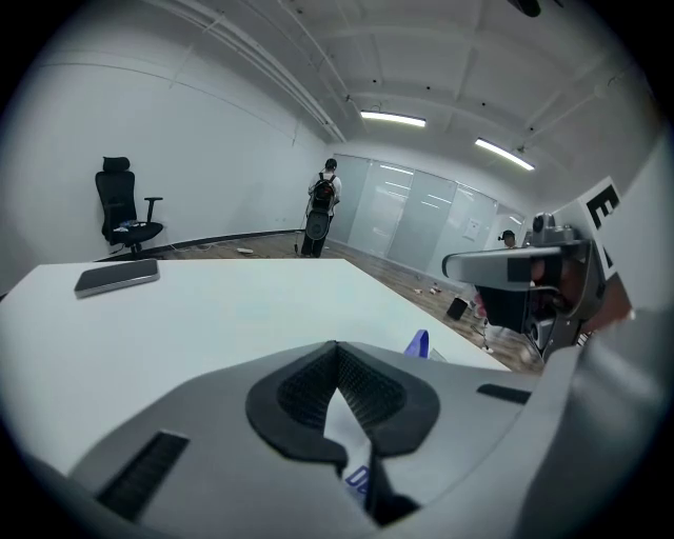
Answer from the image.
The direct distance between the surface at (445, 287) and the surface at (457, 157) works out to 3.18 metres.
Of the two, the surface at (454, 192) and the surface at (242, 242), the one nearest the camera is the surface at (242, 242).
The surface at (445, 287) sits 3.29 metres from the camera.
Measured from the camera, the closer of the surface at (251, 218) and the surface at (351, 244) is the surface at (251, 218).
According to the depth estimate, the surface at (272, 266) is 0.34 metres from the camera.
